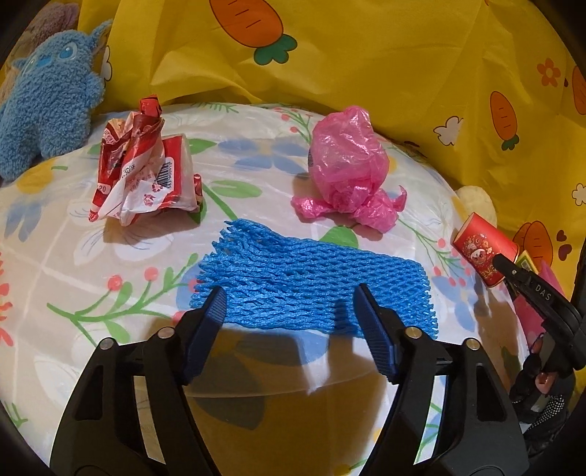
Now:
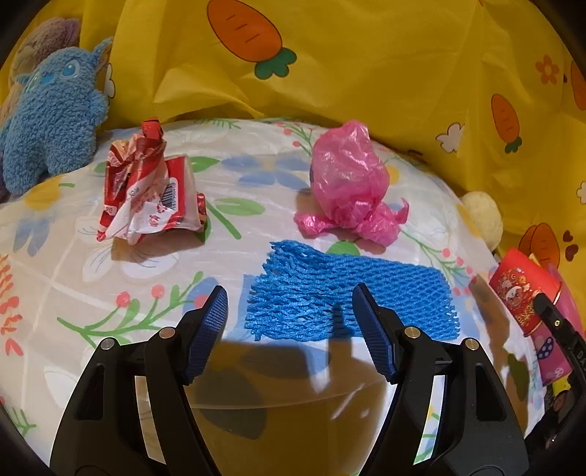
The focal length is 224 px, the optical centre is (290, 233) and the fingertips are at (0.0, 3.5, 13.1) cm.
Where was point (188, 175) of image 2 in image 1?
[185, 155]
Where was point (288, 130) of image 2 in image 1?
[286, 115]
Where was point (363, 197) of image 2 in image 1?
[362, 181]
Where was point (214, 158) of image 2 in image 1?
[210, 141]
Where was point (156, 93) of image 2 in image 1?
[153, 75]
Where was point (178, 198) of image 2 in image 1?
[174, 178]
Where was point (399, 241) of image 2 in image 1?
[396, 229]
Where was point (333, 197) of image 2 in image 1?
[332, 180]
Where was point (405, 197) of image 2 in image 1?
[403, 185]
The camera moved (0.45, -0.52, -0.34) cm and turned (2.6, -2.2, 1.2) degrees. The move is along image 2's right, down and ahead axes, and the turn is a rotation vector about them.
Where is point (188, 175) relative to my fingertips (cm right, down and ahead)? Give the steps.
Match in image 1: (185, 155)
Lens distortion: too large to triangulate
Estimated depth ≈ 14.6 cm
Right of the camera ≈ -7.4 cm
Down from the camera ≈ -4.2 cm
From the fingertips = (right, down, depth) - fingertips = (-7.4, -4.2, 14.6) - (0.0, 3.5, 13.1) = (-7.4, -7.7, 1.5) cm
Would the fingertips close on that exact spot? no
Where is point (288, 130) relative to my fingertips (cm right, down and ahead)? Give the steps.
Match in image 1: (286, 115)
Lens distortion: too large to triangulate
Estimated depth ≈ 28.6 cm
Right of the camera ≈ -0.2 cm
Down from the camera ≈ -14.3 cm
From the fingertips = (right, down, depth) - fingertips = (-0.2, -14.3, 28.6) - (0.0, 3.5, 13.1) = (-0.2, -17.8, 15.5) cm
Would the fingertips close on that exact spot? no
